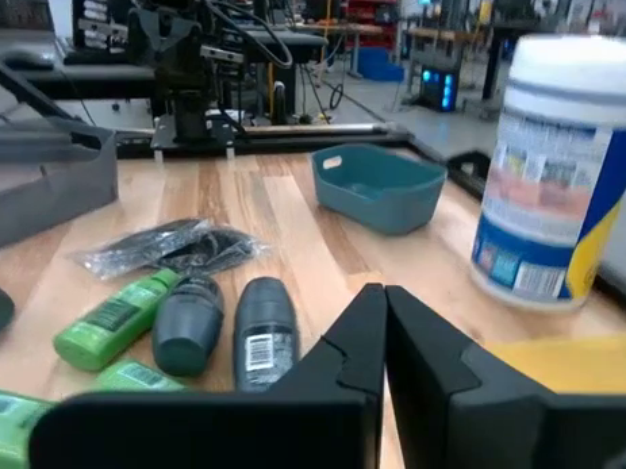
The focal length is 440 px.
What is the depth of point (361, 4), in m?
5.261
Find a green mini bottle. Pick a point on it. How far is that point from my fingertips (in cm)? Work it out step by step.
Where the fingertips would meet: pixel (384, 303), depth ≈ 10.9 cm
Green mini bottle: pixel (96, 338), depth ≈ 28.7 cm
Forward = object depth - fingertip depth = 28.7 - 10.9 = 17.8 cm
Right of the fingertips ≈ -17.2 cm
Down from the fingertips ≈ 5.4 cm
Distance = sqrt(forward^2 + right^2 + down^2) = sqrt(17.8^2 + (-17.2)^2 + 5.4^2) = 25.3 cm
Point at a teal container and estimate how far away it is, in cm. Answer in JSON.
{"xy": [373, 177], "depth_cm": 59.0}
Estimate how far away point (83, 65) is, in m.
1.036
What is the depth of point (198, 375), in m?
0.279
